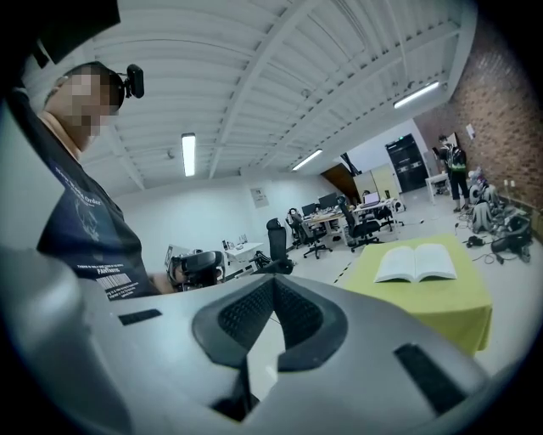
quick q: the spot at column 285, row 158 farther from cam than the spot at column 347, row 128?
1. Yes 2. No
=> 1
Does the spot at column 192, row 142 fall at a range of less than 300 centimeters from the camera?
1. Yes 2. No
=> 1
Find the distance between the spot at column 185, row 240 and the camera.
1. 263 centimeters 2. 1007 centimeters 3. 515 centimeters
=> 1
